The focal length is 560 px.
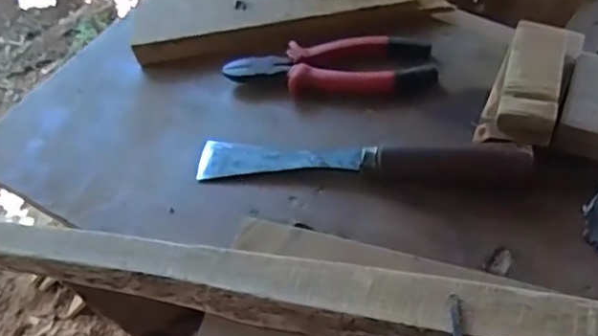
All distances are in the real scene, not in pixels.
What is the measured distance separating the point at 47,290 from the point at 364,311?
134.7 centimetres

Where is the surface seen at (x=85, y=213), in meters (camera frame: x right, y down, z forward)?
(-0.171, 0.040, 0.474)

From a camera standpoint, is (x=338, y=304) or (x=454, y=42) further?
(x=454, y=42)

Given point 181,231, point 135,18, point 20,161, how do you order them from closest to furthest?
point 181,231 → point 20,161 → point 135,18

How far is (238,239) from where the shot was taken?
424 millimetres

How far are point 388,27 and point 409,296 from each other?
0.951 feet

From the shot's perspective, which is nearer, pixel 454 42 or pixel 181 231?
pixel 181 231

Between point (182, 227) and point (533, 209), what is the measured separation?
0.900 feet

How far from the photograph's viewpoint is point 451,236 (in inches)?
16.57

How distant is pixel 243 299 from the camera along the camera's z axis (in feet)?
1.224

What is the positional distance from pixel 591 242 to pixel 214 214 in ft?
0.953

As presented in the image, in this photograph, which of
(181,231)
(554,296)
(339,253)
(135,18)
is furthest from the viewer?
(135,18)

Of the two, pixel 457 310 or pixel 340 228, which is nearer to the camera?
pixel 457 310

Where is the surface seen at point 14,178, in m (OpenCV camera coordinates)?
(-0.234, 0.012, 0.498)

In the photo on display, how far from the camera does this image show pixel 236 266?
0.382 m

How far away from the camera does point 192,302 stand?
15.45 inches

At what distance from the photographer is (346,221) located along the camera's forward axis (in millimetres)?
441

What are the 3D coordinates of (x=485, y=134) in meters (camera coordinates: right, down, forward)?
(0.150, -0.026, 0.445)

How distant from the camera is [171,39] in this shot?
0.562m

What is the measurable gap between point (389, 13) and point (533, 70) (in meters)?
0.157

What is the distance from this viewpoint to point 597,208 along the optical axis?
1.340ft

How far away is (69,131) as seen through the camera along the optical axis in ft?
1.753

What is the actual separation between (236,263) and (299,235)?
0.196ft
